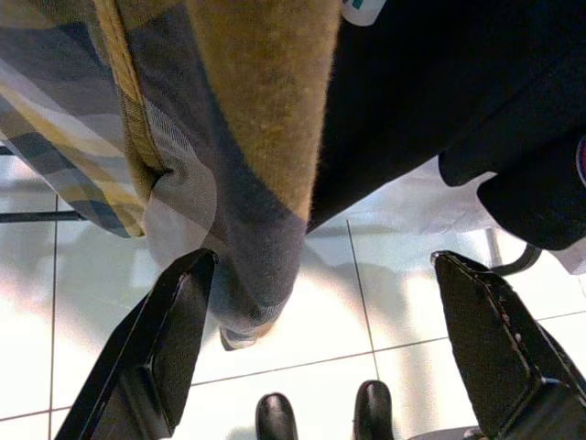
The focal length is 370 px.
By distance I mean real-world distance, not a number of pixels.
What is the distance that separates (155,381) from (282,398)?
625mm

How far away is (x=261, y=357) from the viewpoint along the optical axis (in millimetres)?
640

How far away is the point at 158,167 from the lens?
136 mm

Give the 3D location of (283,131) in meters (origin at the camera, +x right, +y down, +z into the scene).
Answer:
(-0.002, -0.014, 0.062)

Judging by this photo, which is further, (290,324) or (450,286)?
(290,324)

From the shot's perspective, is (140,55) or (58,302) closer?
(140,55)

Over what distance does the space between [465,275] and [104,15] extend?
0.367 feet

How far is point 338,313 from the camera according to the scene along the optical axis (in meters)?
0.698

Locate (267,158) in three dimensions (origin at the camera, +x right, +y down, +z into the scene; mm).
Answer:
(-5, -10, 64)

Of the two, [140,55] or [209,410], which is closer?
[140,55]

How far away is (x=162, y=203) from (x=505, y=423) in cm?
12.9

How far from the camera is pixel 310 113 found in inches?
2.42

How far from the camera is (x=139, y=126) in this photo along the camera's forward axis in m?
0.127

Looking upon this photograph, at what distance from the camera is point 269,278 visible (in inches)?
3.70

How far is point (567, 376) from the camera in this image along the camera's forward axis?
0.067m

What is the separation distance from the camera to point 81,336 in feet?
1.950

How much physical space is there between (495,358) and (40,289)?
0.699 metres
